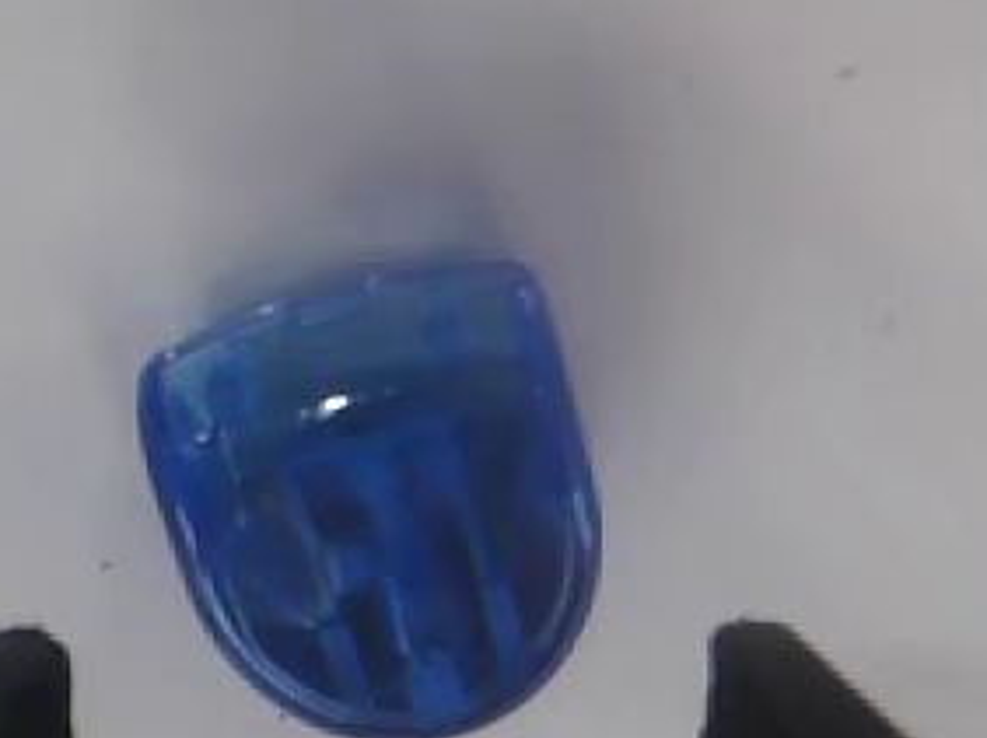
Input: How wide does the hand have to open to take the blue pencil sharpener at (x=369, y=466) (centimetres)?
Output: 3.5 cm
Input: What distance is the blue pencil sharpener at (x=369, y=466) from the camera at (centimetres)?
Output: 14.3 cm
